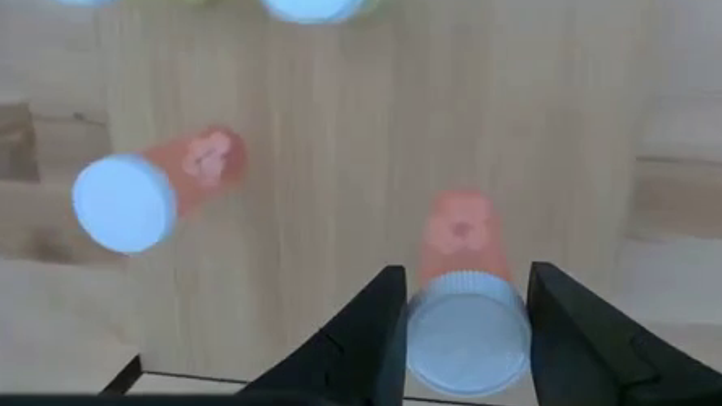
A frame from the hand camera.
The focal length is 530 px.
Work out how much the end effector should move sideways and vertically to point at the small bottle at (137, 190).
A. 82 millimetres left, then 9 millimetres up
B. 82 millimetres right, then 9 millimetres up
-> A
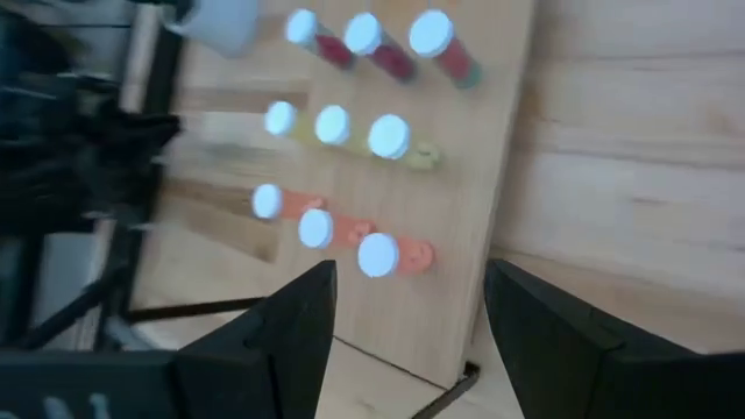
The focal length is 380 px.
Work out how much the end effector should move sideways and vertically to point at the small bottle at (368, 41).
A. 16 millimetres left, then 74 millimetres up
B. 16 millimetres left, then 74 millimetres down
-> A
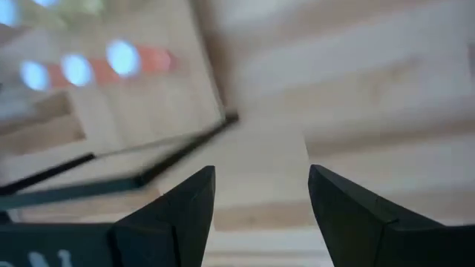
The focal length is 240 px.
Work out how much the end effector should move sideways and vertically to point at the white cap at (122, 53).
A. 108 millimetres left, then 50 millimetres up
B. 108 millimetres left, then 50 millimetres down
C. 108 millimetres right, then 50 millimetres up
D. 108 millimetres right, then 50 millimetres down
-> A
